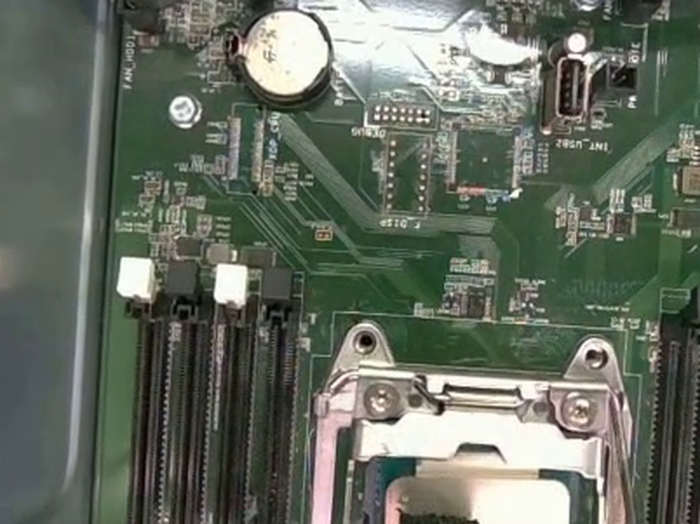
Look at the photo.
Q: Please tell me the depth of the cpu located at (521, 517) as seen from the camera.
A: 0.155 m
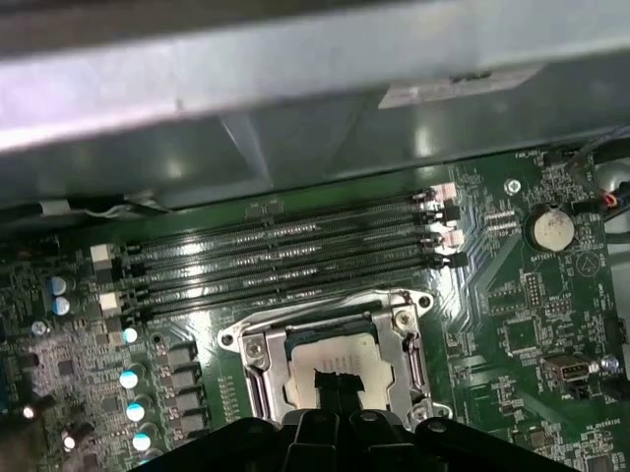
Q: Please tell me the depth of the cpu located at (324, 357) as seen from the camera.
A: 0.178 m
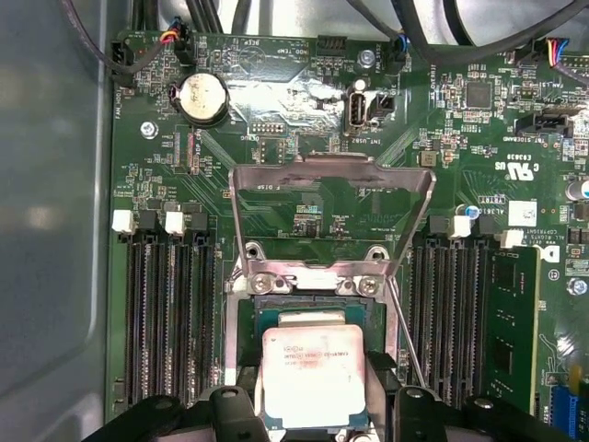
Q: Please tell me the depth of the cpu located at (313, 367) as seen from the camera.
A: 0.151 m
